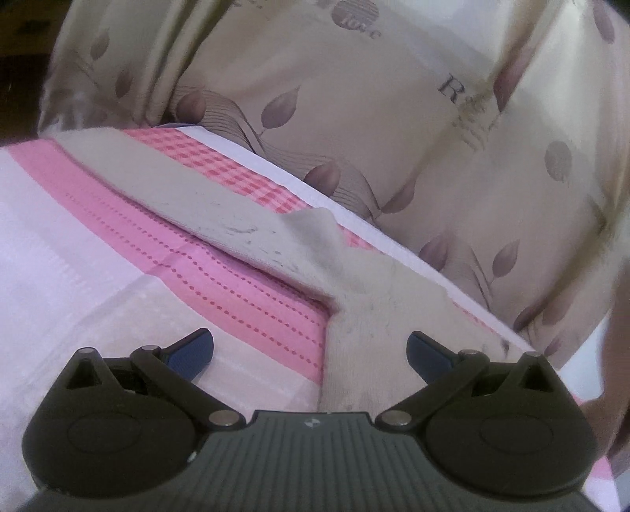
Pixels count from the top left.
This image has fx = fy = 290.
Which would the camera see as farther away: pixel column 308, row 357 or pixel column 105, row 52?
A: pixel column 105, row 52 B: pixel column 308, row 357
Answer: A
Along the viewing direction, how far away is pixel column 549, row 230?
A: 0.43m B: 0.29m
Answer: A
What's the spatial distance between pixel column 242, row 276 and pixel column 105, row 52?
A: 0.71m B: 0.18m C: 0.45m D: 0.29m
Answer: A
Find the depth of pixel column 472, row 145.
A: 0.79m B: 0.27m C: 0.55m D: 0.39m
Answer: D
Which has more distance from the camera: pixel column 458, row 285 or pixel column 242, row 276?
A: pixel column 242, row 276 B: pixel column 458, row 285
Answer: B
